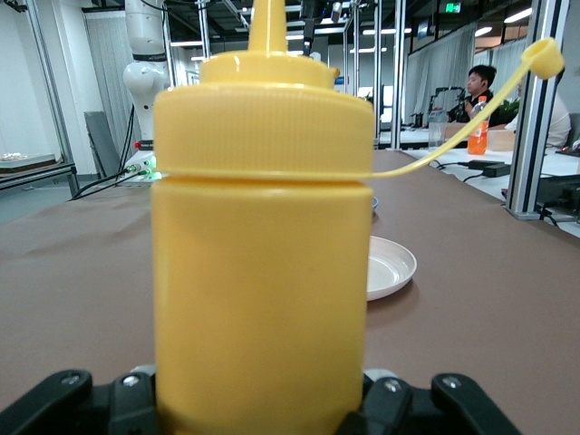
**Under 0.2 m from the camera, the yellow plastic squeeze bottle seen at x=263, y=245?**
Yep

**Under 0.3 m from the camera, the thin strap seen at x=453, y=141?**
Yep

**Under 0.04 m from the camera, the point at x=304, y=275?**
Nope

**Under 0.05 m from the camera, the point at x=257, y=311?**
Nope

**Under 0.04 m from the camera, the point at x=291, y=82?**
Nope

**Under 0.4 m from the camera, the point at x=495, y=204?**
Nope

